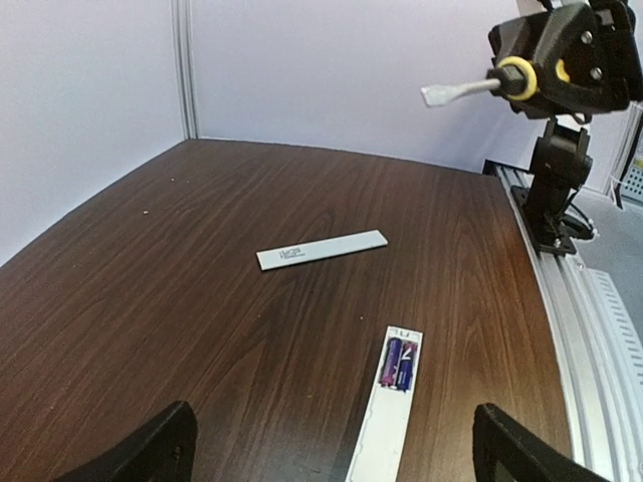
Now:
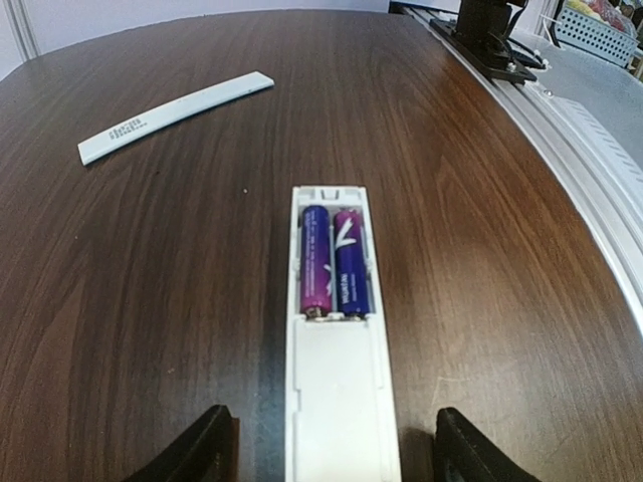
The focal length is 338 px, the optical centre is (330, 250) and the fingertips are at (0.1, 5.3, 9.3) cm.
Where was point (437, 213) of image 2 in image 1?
[460, 351]
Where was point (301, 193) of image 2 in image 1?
[391, 330]
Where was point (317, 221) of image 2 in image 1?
[395, 346]
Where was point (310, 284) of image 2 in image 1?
[386, 372]
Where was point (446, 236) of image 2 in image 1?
[461, 365]
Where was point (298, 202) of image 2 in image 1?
[389, 334]
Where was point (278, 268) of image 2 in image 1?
[371, 363]
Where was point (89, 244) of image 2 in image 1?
[268, 322]
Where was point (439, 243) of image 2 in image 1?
[455, 368]
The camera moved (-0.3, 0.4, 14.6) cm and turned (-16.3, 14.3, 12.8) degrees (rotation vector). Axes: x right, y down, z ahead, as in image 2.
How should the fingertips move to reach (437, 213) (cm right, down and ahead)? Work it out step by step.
Same point in image 1: (460, 351)
Lens distortion: too large to triangulate
Depth by eye ≈ 16.0 cm
Right of the camera ≈ 5.3 cm
Down from the camera ≈ -1.8 cm
From the fingertips = (right, down, depth) - fingertips = (5.3, -1.8, 16.0) - (0.1, 5.3, 9.3) = (5.2, -7.1, 6.7) cm
Between the fingers? no
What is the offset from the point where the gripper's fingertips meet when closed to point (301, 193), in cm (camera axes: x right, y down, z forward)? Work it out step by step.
Same point in image 1: (391, 330)
Lens distortion: small
Without the rotation = (391, 330) rotated by (16.3, -14.3, -12.8) degrees = (311, 227)
Shift in y = 227 - 193 = 34 px
Pixels from centre = 227 - 250 = -23 px
Depth = (focal length × move down - pixels from centre × move ahead) / shift = (338 × 0.4 - (-23) × 14.6) / 34 = (135.2 - (-335.8)) / 34 = 471 / 34 = 13.9 cm
Right of the camera = (x - centre x) × depth / focal length = (301 - 330) × 13.9 / 338 = -1.2 cm
Down from the camera = (y - centre y) × depth / focal length = (193 - 250) × 13.9 / 338 = -2.3 cm
From the fingertips = (right, down, depth) - fingertips = (-1.2, -2.3, 13.9) - (0.1, 5.3, 9.3) = (-1.3, -7.6, 4.6) cm
Between the fingers? no
